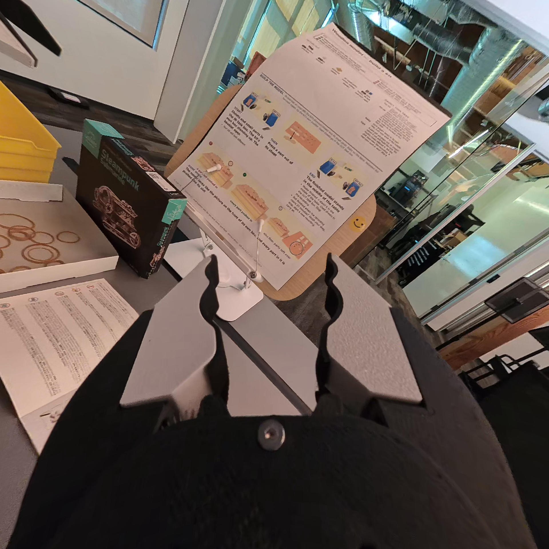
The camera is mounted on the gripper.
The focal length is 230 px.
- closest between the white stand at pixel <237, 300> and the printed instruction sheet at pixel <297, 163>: the printed instruction sheet
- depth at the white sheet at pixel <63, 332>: 0.9 feet
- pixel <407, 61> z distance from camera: 15.3 feet
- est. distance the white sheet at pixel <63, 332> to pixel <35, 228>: 0.7 feet
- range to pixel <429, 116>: 1.2 feet
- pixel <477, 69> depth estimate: 9.7 feet
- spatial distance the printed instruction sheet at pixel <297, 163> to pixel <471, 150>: 17.7 feet
